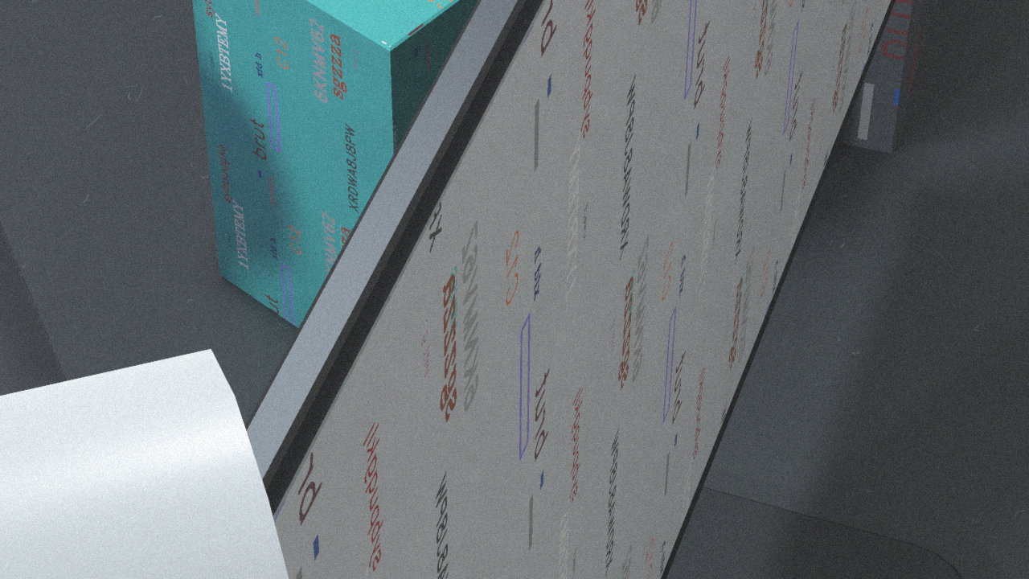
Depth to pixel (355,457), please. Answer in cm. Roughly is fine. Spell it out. Forty-eight centimetres
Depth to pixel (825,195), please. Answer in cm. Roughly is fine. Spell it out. One hundred ten centimetres
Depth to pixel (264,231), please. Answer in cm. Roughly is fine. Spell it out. One hundred three centimetres
